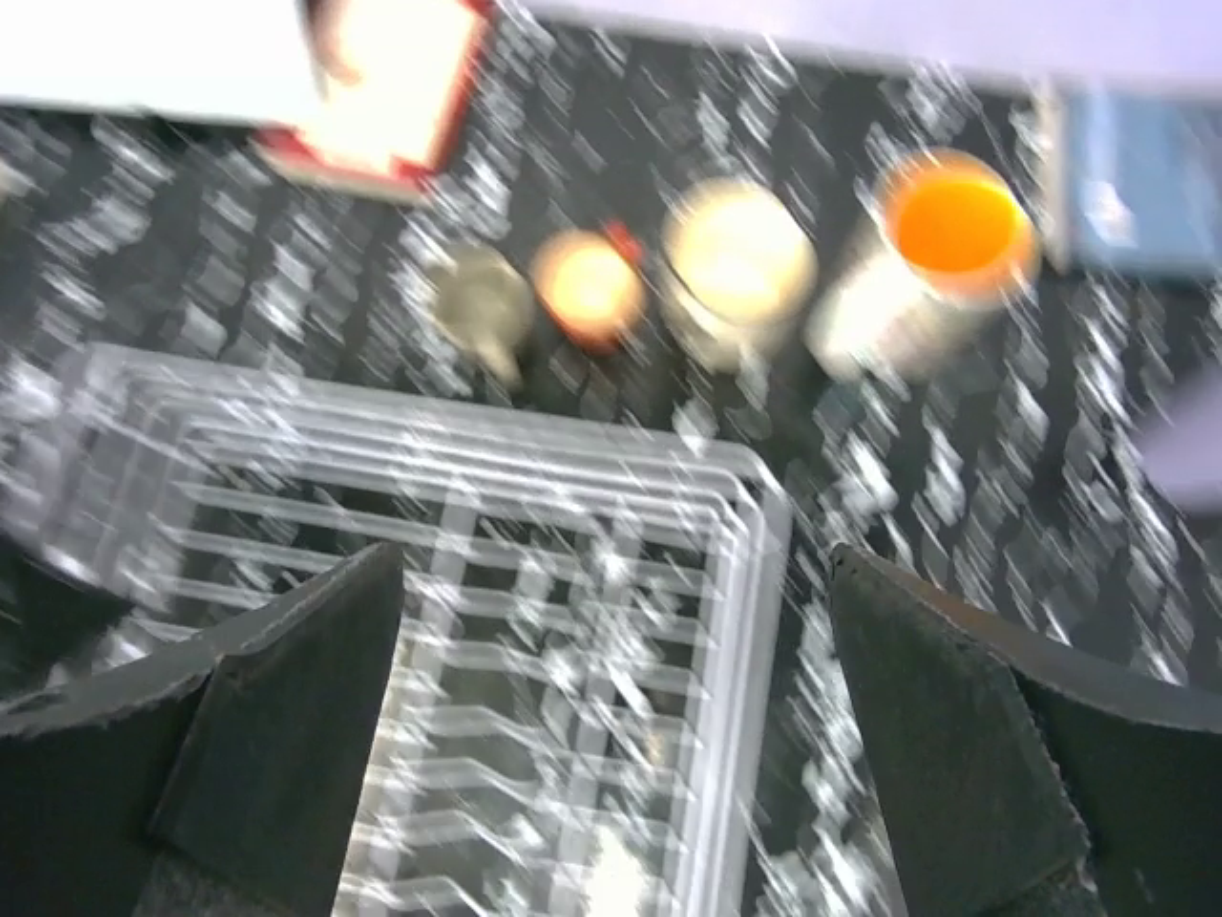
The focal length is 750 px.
[request] After the wrist spins the camera 180 degrees about its viewing axis, where does the orange-lined mug at (936, 230) appear, left or right?
[reply] left
[request] For a person facing the camera, which one is on their right, the cream mug at (736, 258) or the grey cup at (478, 300)?
[reply] the grey cup
[request] To protect a centred gripper from the orange-lined mug at (936, 230), on which side should a bumper pad go, left or right?
[reply] right
[request] If a pointer moved straight across the picture from left to right, would it pass the cream mug at (736, 258) before the grey cup at (478, 300)?
[reply] no
